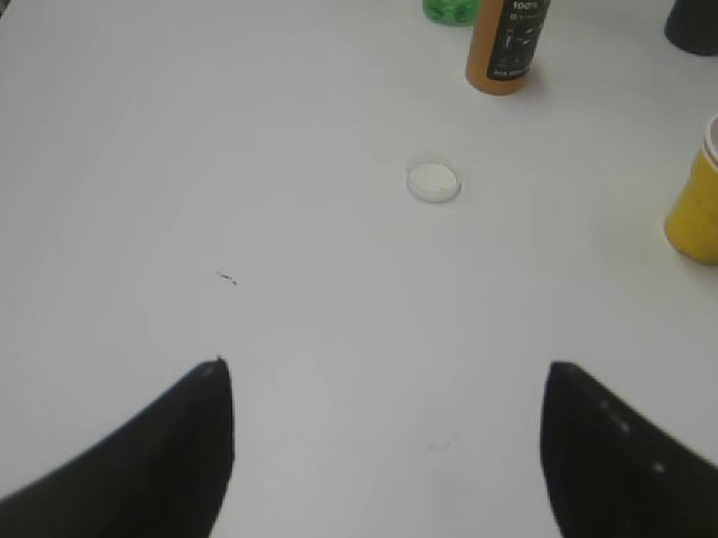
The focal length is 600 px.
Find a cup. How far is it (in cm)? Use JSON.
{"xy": [717, 217], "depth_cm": 36.5}
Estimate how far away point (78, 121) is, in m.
0.446
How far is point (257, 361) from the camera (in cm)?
34.9
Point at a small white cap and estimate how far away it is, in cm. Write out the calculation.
Location: (431, 179)
Edges: (407, 178), (459, 178)
Size in pixels = 459 − 407 = 52 px
True size ≈ 3.8 cm
Distance = focal length × true size / size in pixels = 600 × 3.8 / 52 = 43.8 cm
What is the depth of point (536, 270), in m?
0.399
